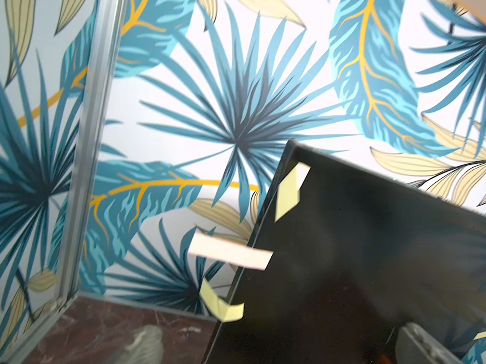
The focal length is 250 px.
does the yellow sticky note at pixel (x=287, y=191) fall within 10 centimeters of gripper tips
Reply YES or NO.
NO.
